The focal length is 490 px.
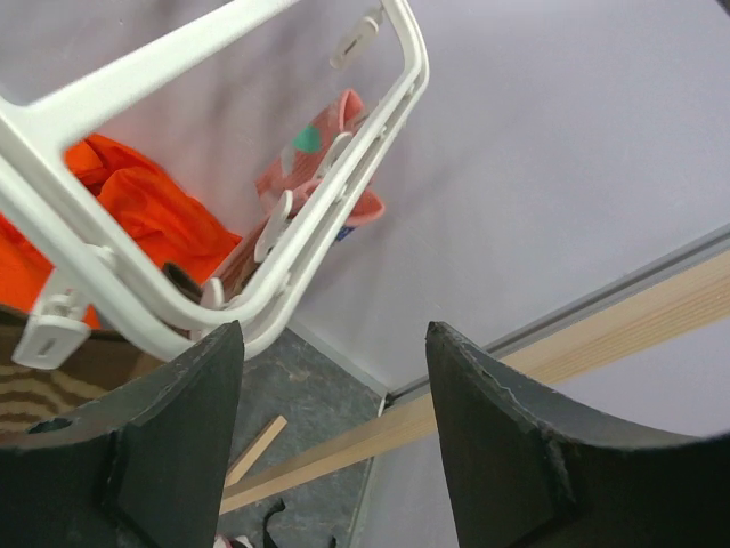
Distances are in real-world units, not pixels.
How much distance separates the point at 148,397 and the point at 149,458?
0.55 inches

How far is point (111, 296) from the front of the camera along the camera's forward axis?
6.63 inches

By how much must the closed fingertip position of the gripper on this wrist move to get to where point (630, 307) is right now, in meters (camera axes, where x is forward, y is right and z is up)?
(0.055, 0.117, 0.004)

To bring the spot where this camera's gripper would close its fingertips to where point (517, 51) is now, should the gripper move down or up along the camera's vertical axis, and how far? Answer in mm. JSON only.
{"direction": "up", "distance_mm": 211}

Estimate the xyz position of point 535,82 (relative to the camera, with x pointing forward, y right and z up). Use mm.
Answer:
(448, 152, 171)

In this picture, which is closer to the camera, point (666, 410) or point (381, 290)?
point (666, 410)

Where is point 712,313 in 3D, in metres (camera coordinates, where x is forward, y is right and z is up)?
(0.182, 0.125, -0.014)

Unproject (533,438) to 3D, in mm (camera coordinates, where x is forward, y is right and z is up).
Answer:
(70, 24, -23)

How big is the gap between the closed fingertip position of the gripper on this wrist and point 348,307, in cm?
53.4

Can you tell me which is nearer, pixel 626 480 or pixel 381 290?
pixel 626 480

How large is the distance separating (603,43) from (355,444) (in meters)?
0.378

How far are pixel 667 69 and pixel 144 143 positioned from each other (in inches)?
21.67

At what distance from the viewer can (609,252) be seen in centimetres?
53.1

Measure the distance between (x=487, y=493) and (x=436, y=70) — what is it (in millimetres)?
439

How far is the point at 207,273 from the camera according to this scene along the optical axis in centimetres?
62.8

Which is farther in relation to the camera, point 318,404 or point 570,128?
point 318,404

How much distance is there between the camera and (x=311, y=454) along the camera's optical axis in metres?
0.358

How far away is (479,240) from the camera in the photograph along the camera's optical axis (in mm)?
561

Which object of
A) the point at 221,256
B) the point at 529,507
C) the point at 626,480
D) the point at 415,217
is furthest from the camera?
the point at 221,256

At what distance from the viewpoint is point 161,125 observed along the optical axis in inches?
22.49

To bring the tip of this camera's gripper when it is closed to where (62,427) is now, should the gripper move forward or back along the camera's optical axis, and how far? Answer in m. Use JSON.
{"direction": "back", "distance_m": 0.078}

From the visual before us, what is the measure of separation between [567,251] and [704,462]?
53.7 cm

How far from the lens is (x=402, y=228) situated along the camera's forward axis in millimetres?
580

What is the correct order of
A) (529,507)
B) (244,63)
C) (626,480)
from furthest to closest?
(244,63) → (529,507) → (626,480)

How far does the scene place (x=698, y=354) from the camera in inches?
17.39

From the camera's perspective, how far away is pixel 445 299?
62.9 centimetres

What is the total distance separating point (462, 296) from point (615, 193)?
0.206 meters
